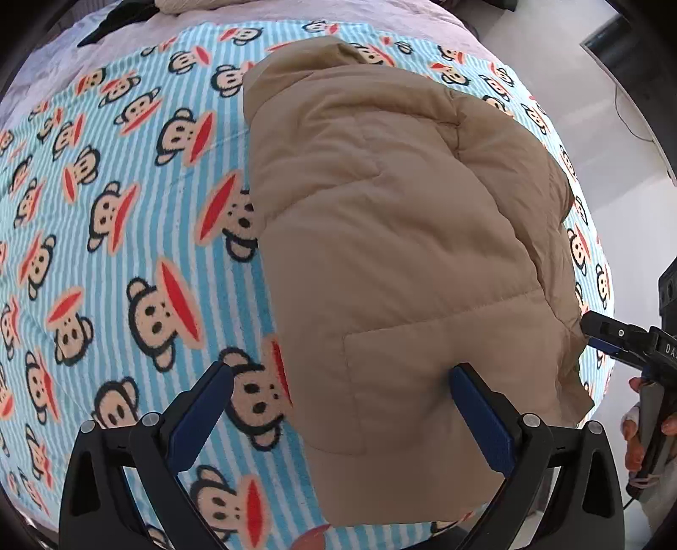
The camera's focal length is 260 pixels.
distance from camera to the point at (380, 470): 10 cm.
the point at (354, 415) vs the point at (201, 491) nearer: The point at (354, 415).
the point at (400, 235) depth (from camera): 12 cm.
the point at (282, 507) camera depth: 16 cm.
